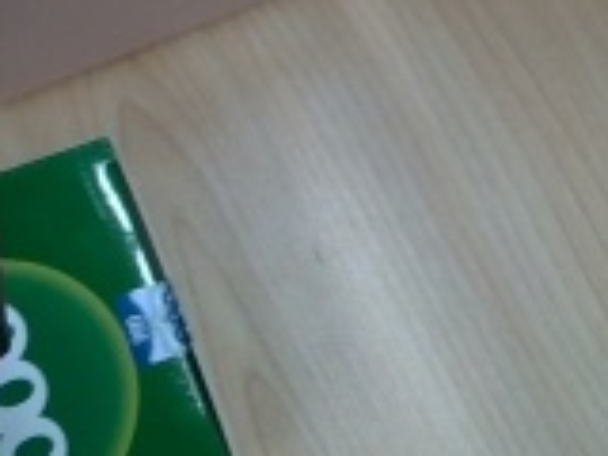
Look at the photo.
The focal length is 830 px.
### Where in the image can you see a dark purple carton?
Not in this picture

### At which pixel can you see a carton, and how far away, in cm?
column 62, row 450, 16.3 centimetres

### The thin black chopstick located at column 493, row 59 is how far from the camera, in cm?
No thin black chopstick in view

